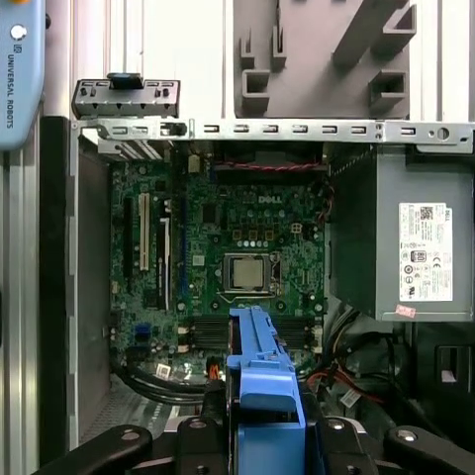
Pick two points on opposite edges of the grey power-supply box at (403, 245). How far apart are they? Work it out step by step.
Actual size ≈ 13.3 cm
Opposite edges: (402, 320), (405, 150)
Size in pixels = √((405 - 402)² + (320 - 150)²) = 170 px
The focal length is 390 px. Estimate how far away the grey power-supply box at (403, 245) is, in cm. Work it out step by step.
Distance = focal length × actual size / size in pixels = 390 × 13.3 / 170 = 30.5 cm
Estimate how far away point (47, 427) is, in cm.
29.0
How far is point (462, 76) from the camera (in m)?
0.47
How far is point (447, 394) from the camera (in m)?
0.36
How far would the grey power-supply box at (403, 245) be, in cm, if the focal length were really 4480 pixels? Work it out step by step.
Distance = focal length × actual size / size in pixels = 4480 × 13.3 / 170 = 350.5 cm
